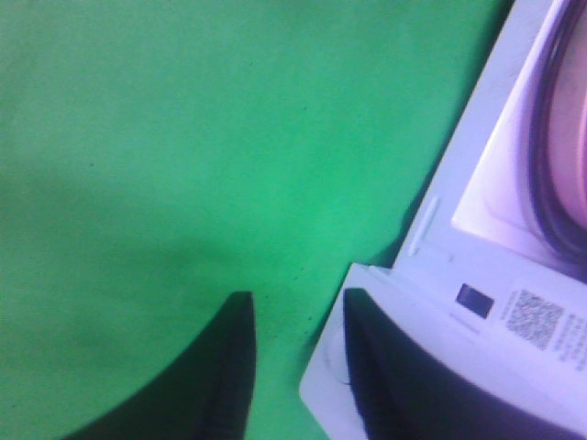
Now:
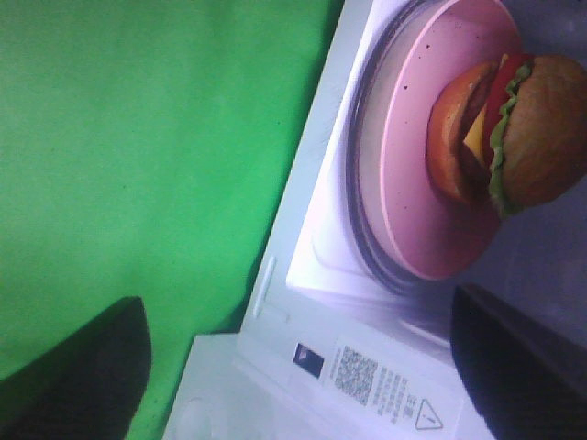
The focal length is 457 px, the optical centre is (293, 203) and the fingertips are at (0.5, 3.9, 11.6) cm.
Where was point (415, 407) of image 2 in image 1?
out of view
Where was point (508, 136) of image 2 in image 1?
out of view
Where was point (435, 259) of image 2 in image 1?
out of view
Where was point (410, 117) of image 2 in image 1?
out of view
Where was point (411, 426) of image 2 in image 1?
out of view
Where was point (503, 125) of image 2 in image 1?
out of view
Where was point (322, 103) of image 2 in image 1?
[513, 34]
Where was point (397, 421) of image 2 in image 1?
[583, 369]
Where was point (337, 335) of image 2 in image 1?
[513, 278]
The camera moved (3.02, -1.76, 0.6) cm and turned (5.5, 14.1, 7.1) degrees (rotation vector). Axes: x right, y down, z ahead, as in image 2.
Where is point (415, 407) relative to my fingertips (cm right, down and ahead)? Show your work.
In image 1: out of view, so can't triangulate
Depth ≈ 17.7 cm
Right of the camera = (x − centre x) × depth ÷ focal length = (415 − 293) × 17.7 ÷ 457 = 4.7 cm
Down from the camera = (y − centre y) × depth ÷ focal length = (407 − 203) × 17.7 ÷ 457 = 7.9 cm
From the fingertips = (right, down, depth) − fingertips = (4.7, 7.9, 17.7) − (0.5, 3.9, 11.6) = (4.2, 4.0, 6.1) cm
Would closing now pinch that exact spot? no
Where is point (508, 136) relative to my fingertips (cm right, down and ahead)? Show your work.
In image 1: out of view, so can't triangulate
Depth ≈ 28.8 cm
Right of the camera ≈ 13.4 cm
Down from the camera ≈ -4.2 cm
From the fingertips = (right, down, depth) − fingertips = (13.4, -4.2, 28.8) − (0.5, 3.9, 11.6) = (12.9, -8.1, 17.2) cm
Would closing now pinch that exact spot? no
